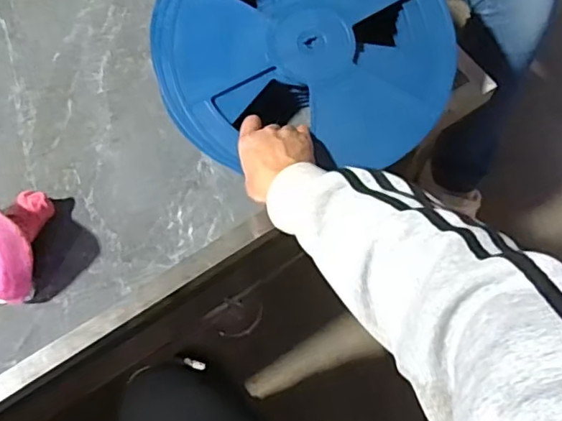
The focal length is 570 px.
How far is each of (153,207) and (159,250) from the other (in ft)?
0.172

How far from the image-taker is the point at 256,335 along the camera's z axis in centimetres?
116.8

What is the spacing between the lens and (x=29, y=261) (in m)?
0.572

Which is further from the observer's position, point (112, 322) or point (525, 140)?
point (525, 140)

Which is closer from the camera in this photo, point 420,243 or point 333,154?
point 420,243

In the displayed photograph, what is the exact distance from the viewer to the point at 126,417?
59.1 cm

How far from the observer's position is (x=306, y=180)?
0.500m

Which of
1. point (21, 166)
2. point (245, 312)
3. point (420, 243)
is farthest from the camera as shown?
point (245, 312)

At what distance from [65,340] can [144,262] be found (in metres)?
0.115

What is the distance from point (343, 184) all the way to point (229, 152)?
184 millimetres

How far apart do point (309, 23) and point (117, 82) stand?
261mm

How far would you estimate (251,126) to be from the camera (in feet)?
1.992

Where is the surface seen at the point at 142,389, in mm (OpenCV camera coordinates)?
(-145, 181, 597)

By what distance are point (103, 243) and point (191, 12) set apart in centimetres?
28.5

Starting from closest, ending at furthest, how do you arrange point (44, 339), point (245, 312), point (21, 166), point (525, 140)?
point (44, 339), point (21, 166), point (245, 312), point (525, 140)

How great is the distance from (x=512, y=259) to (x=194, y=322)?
838mm

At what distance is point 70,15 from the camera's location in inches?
29.61

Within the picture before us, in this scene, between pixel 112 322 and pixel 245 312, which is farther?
pixel 245 312

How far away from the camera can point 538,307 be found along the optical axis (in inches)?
12.15

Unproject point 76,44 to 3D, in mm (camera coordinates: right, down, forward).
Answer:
(-279, -225, 735)

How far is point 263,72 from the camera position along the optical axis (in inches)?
24.75

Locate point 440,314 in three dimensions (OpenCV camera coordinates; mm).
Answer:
(95, 61, 356)

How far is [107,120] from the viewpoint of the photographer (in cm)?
70.0
